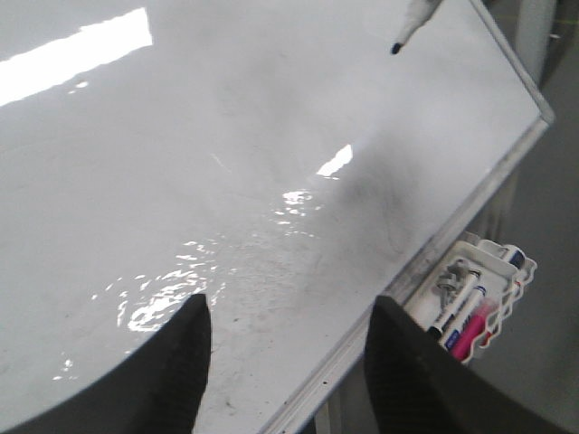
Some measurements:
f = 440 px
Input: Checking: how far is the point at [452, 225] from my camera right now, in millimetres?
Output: 433 millimetres
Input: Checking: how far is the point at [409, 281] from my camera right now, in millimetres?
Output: 381 millimetres
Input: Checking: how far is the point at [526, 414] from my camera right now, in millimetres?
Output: 67 millimetres
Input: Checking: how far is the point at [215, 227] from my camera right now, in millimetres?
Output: 306 millimetres
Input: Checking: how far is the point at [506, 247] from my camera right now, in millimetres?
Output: 700 millimetres
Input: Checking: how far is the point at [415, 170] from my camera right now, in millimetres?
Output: 429 millimetres
